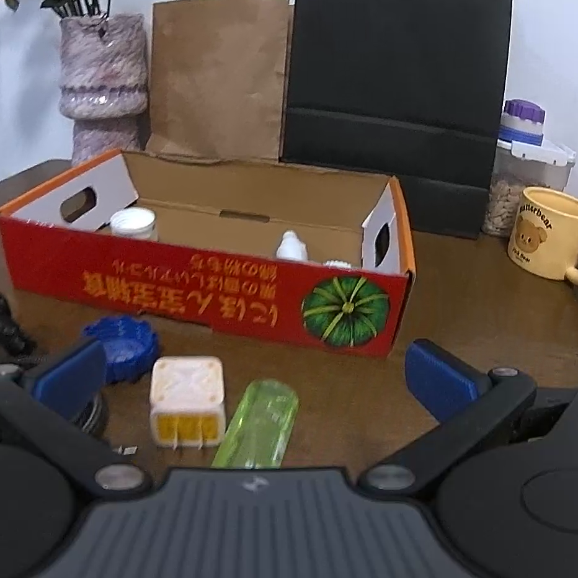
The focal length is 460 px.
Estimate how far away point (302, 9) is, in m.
0.489
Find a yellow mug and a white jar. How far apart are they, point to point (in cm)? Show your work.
Yellow mug: pixel (557, 242), depth: about 41.7 cm
White jar: pixel (134, 223), depth: about 40.9 cm
Gap in the image plane: about 43.3 cm
Depth gap = 41.7 - 40.9 = 0.8 cm
Distance = sqrt(gap in the image plane^2 + depth gap^2) = sqrt(43.3^2 + 0.8^2) = 43.3 cm
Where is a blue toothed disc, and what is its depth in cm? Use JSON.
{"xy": [123, 344], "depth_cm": 29.2}
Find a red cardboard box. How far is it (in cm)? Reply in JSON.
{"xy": [195, 288], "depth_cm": 32.3}
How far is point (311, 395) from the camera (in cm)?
28.3
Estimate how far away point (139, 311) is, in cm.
34.7
